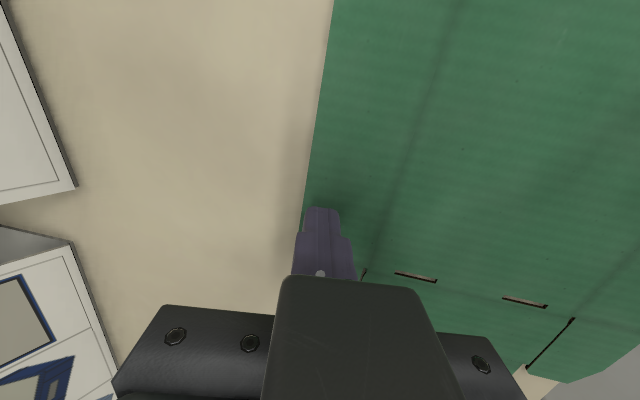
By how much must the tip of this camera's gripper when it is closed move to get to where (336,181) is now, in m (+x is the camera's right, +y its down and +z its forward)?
(0.011, -0.029, 0.005)

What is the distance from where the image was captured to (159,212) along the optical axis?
20.0 cm

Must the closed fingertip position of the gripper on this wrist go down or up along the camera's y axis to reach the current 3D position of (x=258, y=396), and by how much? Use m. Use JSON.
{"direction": "down", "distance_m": 0.025}

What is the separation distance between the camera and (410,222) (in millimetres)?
167

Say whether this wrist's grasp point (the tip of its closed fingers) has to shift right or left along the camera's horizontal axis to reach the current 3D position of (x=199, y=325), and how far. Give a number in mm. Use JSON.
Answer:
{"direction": "left", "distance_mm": 30}

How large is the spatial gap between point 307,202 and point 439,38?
0.12 m

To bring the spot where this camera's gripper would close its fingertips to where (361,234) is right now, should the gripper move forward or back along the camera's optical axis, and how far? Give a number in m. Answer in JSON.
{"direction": "forward", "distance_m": 0.020}

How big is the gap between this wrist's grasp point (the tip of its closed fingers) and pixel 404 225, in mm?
60

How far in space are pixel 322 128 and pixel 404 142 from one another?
50 mm

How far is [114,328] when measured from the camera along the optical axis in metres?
0.28

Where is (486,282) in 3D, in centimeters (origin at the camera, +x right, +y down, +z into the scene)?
(12.2, 6.0, 17.9)

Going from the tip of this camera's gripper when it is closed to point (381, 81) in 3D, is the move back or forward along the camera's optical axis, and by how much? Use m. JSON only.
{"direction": "back", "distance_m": 0.024}

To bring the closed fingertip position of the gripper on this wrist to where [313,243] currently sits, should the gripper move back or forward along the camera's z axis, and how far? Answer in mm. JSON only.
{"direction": "back", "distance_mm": 42}

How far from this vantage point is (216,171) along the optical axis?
0.577ft

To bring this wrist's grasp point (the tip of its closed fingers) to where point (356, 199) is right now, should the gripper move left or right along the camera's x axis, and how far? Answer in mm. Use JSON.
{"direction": "right", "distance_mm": 25}

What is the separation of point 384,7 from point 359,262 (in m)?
0.16

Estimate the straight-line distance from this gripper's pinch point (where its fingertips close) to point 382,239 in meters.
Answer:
0.05

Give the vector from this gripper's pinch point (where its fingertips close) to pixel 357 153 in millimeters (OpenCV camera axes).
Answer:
(24, -45, -5)

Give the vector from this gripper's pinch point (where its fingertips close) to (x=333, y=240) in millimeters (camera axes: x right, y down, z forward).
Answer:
(7, 3, -37)

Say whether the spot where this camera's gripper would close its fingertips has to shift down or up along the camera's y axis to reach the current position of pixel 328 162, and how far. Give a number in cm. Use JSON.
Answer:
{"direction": "up", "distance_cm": 4.1}
